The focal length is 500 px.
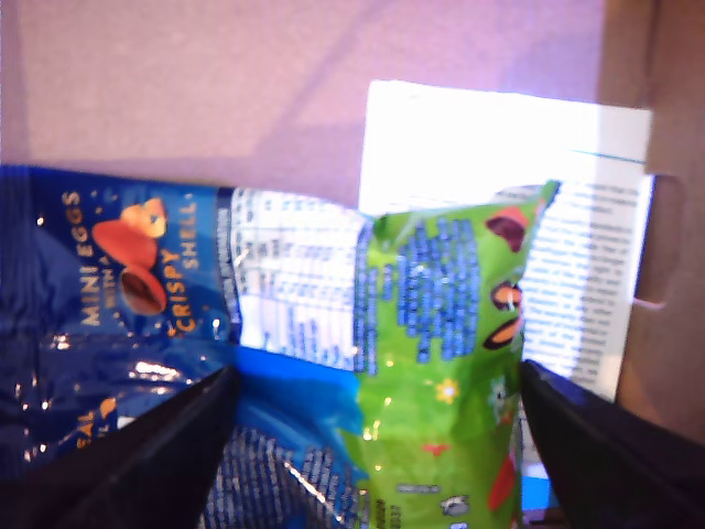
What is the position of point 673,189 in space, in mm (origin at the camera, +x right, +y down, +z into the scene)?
(88, -23, 141)

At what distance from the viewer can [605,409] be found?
0.100 meters

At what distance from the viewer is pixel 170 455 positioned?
0.097 metres

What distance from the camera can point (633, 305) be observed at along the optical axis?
14.8 centimetres

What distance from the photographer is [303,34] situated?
0.129 m

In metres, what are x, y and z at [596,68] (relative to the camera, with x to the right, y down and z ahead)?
(0.064, -0.054, 0.135)

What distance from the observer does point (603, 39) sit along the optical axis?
5.26 inches

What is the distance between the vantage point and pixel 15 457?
5.07 inches

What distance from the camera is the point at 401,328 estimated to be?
0.111 meters

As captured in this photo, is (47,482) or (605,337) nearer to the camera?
(47,482)

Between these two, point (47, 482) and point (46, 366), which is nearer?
point (47, 482)

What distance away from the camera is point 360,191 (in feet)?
0.450

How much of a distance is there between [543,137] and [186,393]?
11.3cm

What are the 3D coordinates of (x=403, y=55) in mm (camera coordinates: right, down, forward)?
(11, -56, 131)

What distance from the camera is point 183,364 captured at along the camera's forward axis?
12.6 cm

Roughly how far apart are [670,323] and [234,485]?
5.18 inches

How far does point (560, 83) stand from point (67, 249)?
134 mm

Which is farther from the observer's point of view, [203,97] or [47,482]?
[203,97]

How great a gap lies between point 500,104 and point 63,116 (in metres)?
0.115

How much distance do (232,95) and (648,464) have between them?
0.399ft
